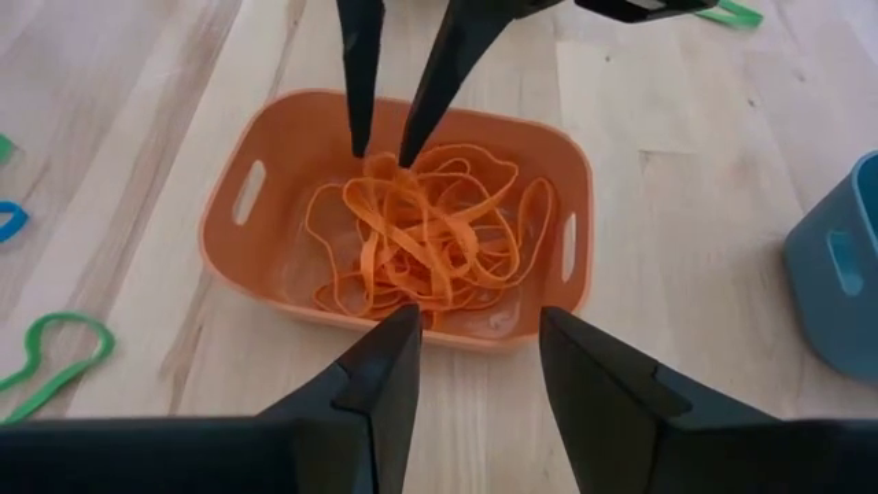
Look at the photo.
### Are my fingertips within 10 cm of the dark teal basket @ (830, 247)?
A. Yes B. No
B

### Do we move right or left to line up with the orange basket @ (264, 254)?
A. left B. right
A

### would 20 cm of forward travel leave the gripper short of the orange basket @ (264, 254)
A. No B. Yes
A

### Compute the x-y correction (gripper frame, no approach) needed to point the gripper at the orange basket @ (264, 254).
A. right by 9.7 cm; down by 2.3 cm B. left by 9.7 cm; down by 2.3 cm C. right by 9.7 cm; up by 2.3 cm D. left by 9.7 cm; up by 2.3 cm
B

